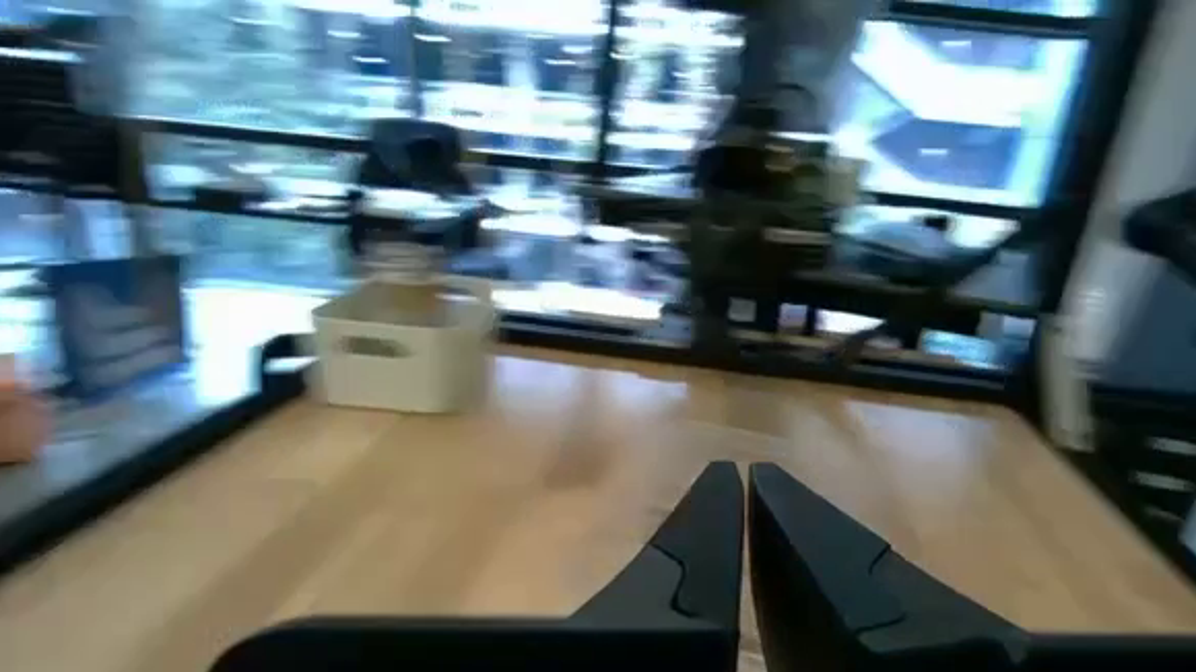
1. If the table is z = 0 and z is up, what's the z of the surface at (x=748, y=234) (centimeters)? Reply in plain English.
It's 17.7 cm up.
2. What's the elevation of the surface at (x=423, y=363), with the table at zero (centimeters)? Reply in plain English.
It's 4.6 cm up.
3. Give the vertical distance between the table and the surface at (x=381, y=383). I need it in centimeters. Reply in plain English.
Its height is 2.2 cm.
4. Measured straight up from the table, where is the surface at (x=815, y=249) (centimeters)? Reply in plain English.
Its height is 16.6 cm.
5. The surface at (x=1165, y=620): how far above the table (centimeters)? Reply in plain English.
It's 0.0 cm up.
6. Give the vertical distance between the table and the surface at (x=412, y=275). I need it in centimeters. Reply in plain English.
Its height is 10.3 cm.
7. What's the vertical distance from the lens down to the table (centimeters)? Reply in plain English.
The camera is at 27.1 cm.
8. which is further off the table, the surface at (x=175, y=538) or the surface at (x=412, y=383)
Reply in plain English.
The surface at (x=412, y=383) is higher.
